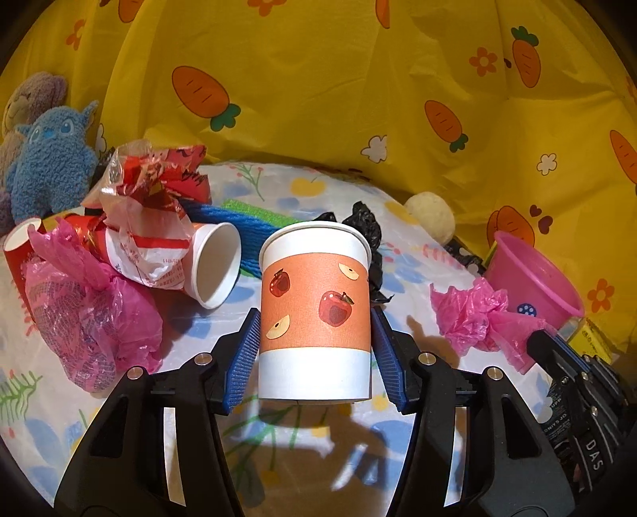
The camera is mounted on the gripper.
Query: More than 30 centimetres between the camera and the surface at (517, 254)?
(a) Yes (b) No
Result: (a) Yes
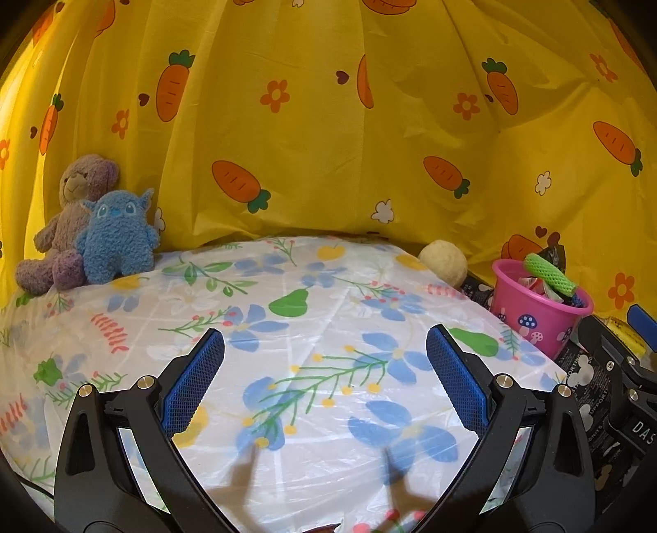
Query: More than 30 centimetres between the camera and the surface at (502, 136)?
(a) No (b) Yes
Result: (b) Yes
